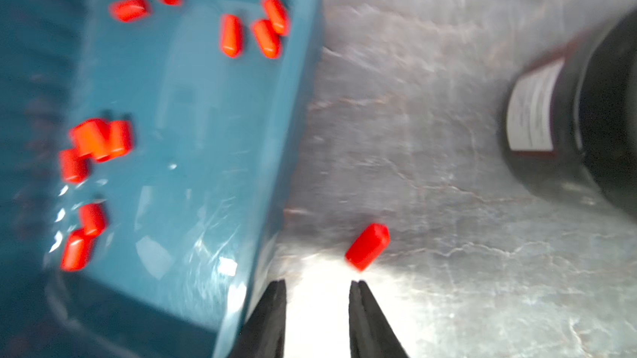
Can u tell how long the single red sleeve is
Answer:
2.6 centimetres
Work out which of the storage box and the black round canister is closer to the camera.
Answer:
the black round canister
